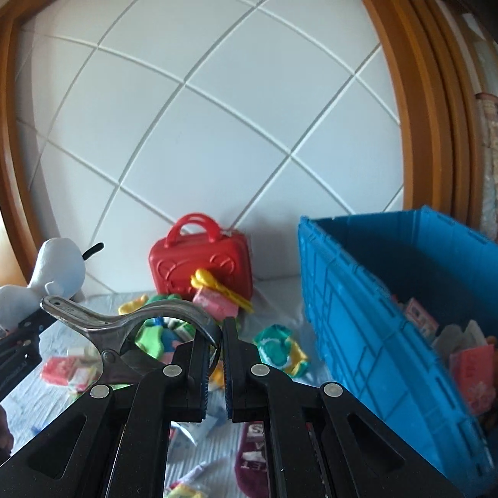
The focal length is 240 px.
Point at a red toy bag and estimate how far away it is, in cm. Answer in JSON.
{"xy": [219, 251], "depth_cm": 62.9}
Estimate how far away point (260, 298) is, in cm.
74.4
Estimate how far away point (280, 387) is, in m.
0.07
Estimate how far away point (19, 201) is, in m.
0.68
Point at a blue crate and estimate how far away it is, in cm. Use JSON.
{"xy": [416, 260], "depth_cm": 48.3}
